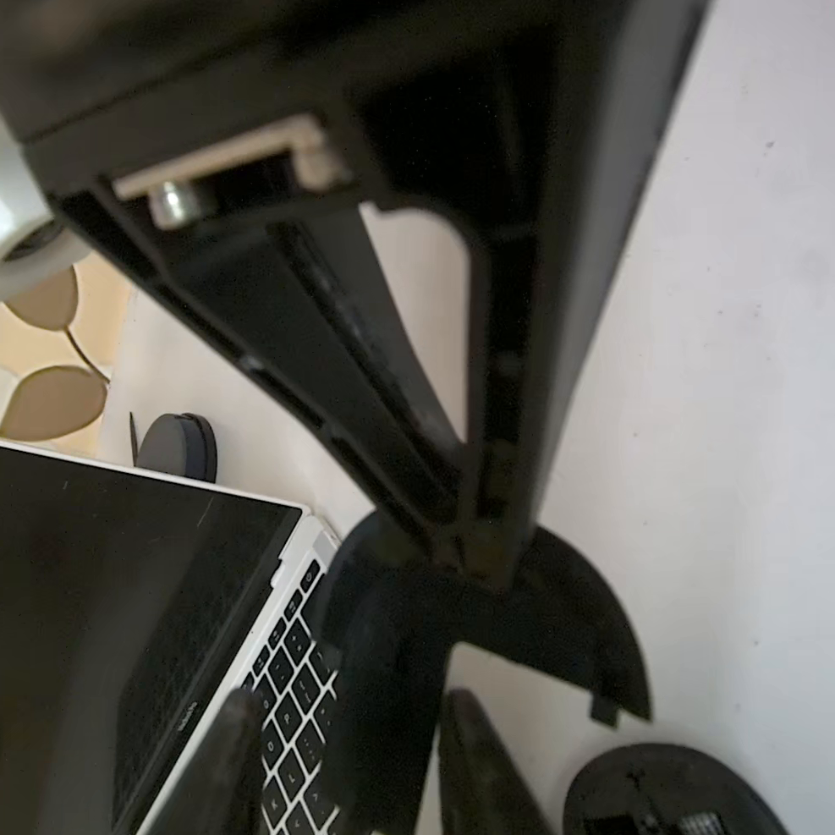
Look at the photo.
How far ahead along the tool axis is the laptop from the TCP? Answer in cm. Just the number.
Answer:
12.1
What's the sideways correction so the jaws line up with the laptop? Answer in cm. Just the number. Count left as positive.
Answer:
15.5
